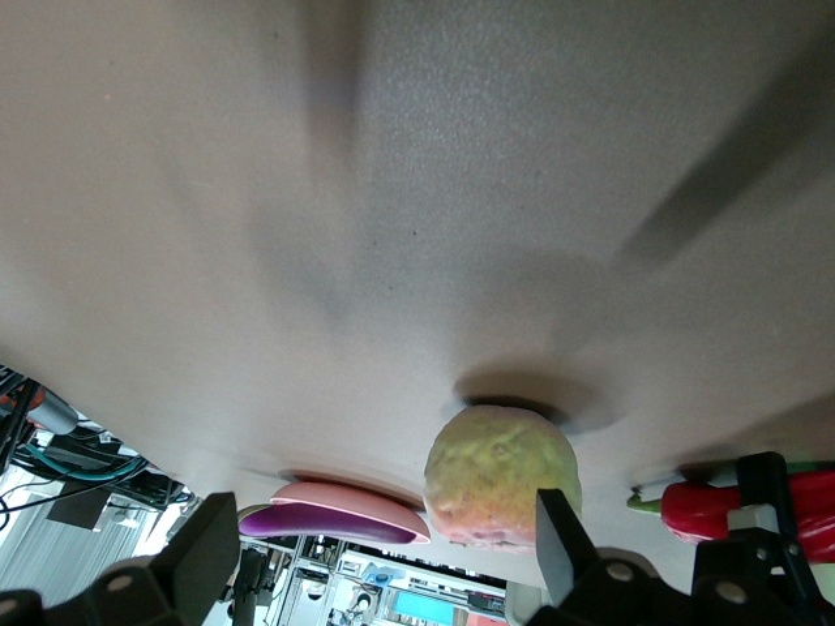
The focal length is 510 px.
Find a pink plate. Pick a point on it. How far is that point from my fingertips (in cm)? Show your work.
Where the fingertips would meet: pixel (387, 498), depth ≈ 16.4 cm
Pink plate: pixel (354, 501), depth ≈ 54.1 cm
Ahead = object depth - fingertip depth = 54.1 - 16.4 = 37.7 cm
Right of the fingertips ≈ -6.1 cm
Down from the fingertips ≈ 14.1 cm
Distance = sqrt(ahead^2 + right^2 + down^2) = sqrt(37.7^2 + (-6.1)^2 + 14.1^2) = 40.7 cm
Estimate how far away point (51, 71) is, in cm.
13.0
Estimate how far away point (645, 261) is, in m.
0.144
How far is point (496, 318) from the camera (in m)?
0.189
